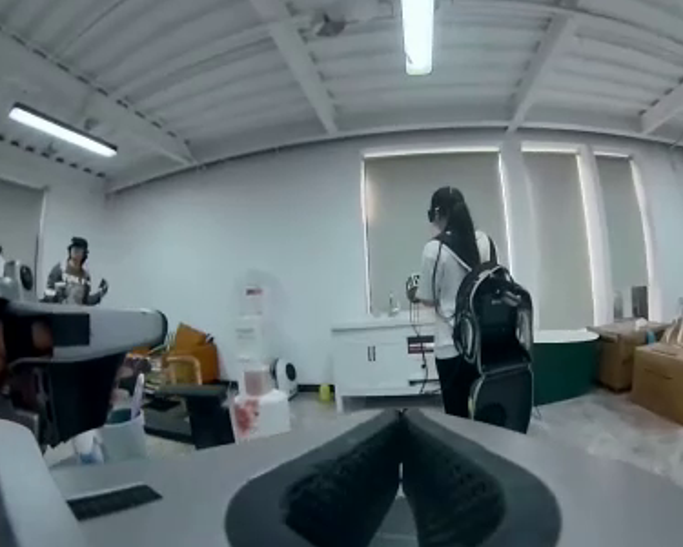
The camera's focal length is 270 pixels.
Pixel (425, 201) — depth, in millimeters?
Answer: 3403 mm
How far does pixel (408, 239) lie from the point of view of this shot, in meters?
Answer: 3.435 m
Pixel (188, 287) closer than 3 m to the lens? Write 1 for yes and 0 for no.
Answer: 0
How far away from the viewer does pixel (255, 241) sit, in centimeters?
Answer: 378.7 cm
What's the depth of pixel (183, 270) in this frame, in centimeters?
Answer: 408.5 cm
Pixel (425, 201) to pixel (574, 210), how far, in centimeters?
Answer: 212.7 cm
